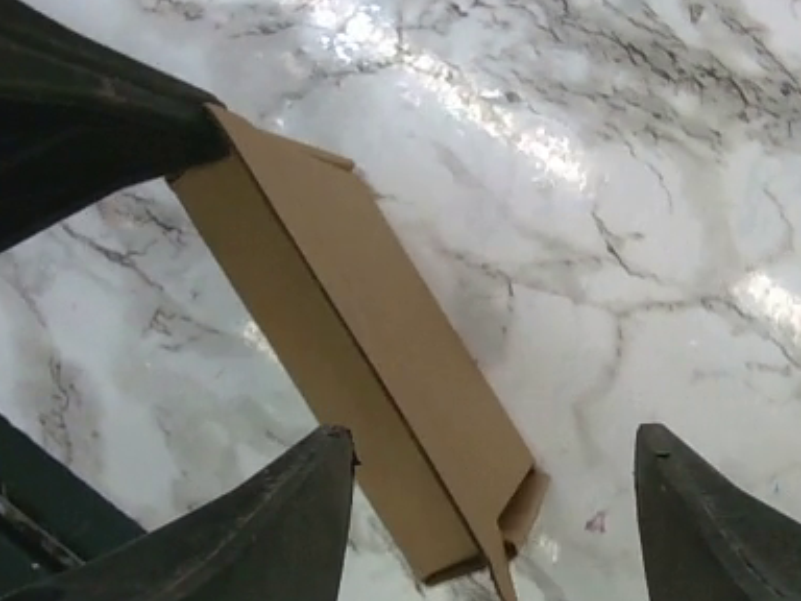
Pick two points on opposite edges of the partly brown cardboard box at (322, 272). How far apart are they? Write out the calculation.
Real size ≈ 14.0 cm
Edge pixels: (220, 108), (510, 575)
Apparent size = √((510 − 220)² + (575 − 108)²) = 550 px
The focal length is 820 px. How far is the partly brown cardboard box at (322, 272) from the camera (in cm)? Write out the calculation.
Depth = focal length × real size / apparent size = 820 × 14.0 / 550 = 20.9 cm
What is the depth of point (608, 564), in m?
0.294
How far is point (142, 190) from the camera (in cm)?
30.9
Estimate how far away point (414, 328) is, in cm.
25.5
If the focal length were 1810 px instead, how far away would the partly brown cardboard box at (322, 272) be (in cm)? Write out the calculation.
Depth = focal length × real size / apparent size = 1810 × 14.0 / 550 = 46.1 cm
